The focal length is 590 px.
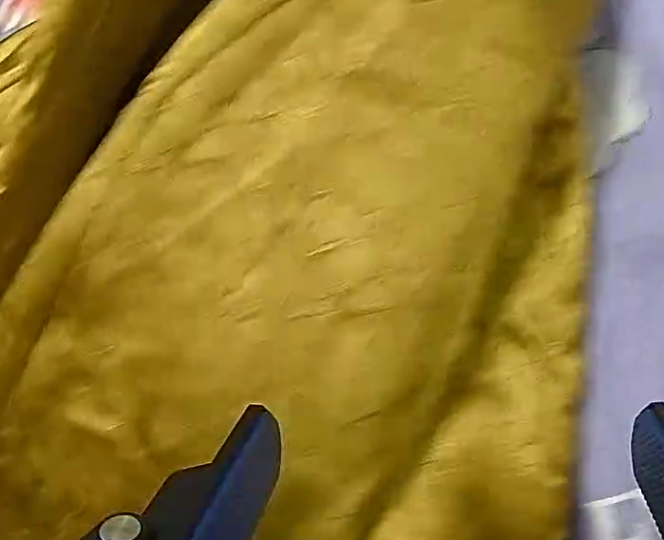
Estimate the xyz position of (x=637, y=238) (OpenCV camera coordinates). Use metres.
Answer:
(0.101, -0.010, 0.175)

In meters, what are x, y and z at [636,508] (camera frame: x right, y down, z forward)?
(0.100, 0.083, 0.167)

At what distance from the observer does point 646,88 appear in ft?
0.587

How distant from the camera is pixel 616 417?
174 millimetres

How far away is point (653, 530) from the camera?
16.3 cm

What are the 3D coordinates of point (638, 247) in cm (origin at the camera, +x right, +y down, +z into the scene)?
(10.1, -0.7, 17.4)

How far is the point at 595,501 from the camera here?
0.575 feet

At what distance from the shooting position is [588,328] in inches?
7.20

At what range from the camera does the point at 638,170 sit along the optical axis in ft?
0.577

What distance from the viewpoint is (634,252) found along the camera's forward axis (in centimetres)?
17.5

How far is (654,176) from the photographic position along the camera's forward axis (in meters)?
0.172

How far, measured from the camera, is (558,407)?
0.582 ft
